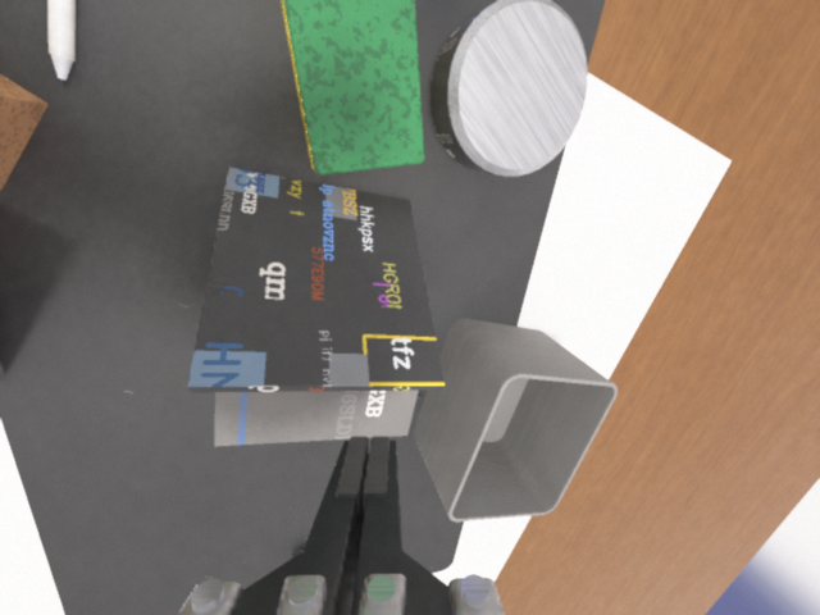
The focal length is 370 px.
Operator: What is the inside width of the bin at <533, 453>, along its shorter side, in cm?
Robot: 9
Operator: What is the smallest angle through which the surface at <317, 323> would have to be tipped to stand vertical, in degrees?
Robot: 35
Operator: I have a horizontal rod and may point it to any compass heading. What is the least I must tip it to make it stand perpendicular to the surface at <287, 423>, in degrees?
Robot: 90
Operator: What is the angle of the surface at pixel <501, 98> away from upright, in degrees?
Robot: 90
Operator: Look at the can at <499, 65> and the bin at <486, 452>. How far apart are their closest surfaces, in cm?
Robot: 11
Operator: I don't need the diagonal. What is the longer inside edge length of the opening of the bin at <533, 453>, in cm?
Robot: 11
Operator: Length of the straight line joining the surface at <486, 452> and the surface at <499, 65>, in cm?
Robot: 29
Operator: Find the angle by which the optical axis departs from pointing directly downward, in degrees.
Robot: 29
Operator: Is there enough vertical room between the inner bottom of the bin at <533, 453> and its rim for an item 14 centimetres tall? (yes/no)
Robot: no
